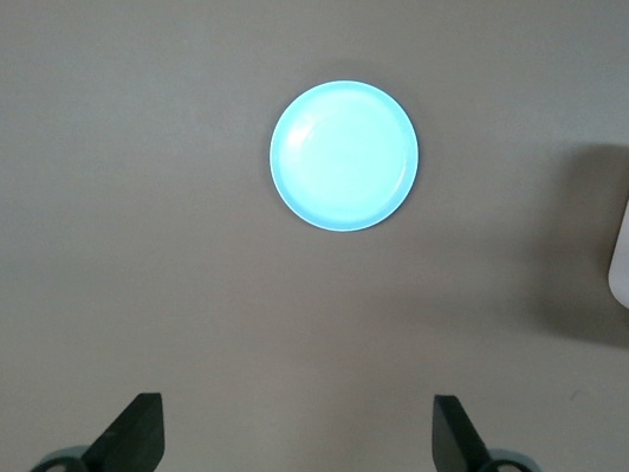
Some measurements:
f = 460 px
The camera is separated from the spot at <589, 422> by 61.7 cm.
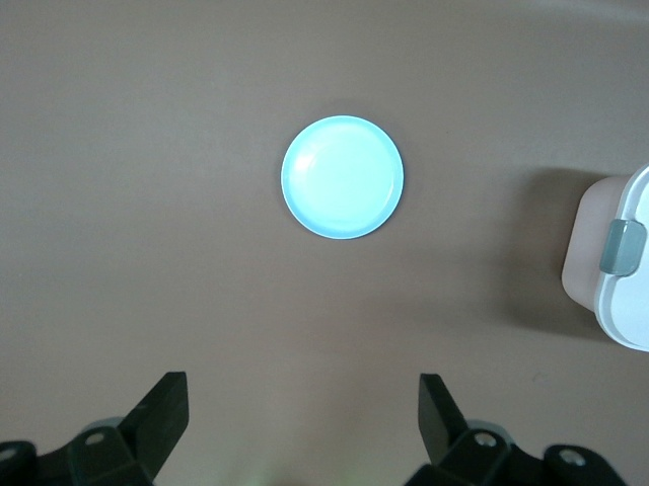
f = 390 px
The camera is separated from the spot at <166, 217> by 64.0 cm.
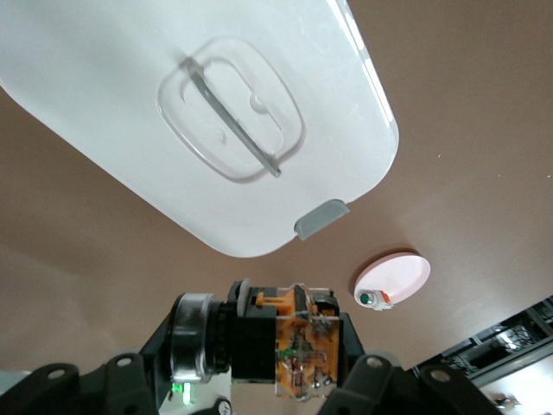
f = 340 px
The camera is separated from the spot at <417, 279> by 78.0 cm.
